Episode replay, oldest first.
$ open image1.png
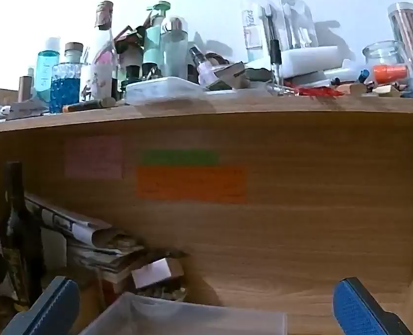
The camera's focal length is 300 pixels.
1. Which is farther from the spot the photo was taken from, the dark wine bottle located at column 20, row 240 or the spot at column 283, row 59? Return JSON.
{"estimate": "dark wine bottle located at column 20, row 240"}
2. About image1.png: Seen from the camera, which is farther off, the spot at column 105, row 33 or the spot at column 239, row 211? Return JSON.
{"estimate": "spot at column 239, row 211"}
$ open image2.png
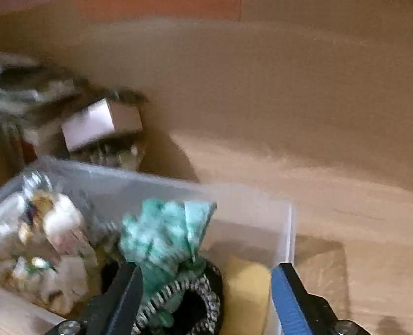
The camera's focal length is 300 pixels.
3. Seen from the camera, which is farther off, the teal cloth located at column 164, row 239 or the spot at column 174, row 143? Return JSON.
{"estimate": "spot at column 174, row 143"}
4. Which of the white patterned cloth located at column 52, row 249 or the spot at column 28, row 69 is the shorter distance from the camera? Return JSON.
{"estimate": "white patterned cloth located at column 52, row 249"}
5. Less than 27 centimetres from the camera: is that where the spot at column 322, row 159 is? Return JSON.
{"estimate": false}
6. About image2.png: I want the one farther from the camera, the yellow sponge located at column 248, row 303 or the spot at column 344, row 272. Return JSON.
{"estimate": "spot at column 344, row 272"}
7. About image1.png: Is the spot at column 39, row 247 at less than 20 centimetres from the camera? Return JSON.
{"estimate": false}
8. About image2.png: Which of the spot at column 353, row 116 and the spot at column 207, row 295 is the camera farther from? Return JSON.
{"estimate": "spot at column 353, row 116"}
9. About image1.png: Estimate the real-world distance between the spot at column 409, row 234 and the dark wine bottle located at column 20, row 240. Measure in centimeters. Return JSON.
{"estimate_cm": 63.5}
